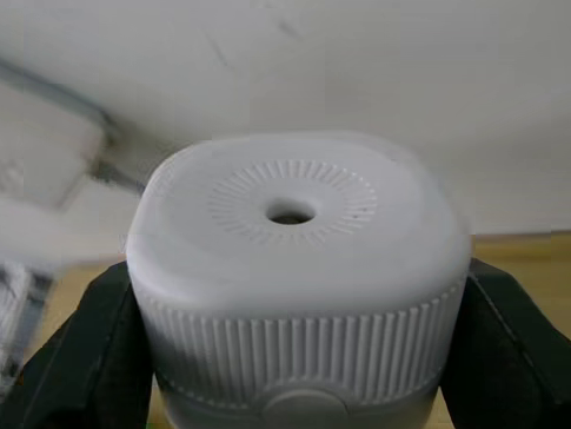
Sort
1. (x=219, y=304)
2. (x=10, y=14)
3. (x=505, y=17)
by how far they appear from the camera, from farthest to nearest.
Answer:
(x=10, y=14), (x=505, y=17), (x=219, y=304)

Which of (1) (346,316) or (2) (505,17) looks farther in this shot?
(2) (505,17)

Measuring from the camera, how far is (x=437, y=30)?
141 mm

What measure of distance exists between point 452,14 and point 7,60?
0.176 m

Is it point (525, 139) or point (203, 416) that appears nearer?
point (203, 416)

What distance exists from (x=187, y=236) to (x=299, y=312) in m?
0.023

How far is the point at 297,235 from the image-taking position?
0.247 feet

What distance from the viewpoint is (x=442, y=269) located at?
68 millimetres

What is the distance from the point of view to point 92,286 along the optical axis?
78mm

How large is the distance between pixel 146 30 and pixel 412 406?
0.145 m

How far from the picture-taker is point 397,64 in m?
0.156

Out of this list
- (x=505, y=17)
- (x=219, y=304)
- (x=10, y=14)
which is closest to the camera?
(x=219, y=304)

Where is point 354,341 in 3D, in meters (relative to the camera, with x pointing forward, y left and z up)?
(0.066, -0.010, -0.018)

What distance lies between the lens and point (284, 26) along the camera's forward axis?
0.148 metres

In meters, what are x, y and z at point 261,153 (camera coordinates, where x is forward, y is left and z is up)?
(0.098, 0.005, 0.013)

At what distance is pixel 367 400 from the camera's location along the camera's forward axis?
0.073 meters

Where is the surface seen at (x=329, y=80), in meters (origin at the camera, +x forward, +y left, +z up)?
(0.168, -0.016, 0.048)

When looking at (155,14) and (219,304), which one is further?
(155,14)

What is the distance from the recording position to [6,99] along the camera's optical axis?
0.597ft

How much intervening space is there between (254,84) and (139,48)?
0.045 metres

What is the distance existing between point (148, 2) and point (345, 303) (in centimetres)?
12.7

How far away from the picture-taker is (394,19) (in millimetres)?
140
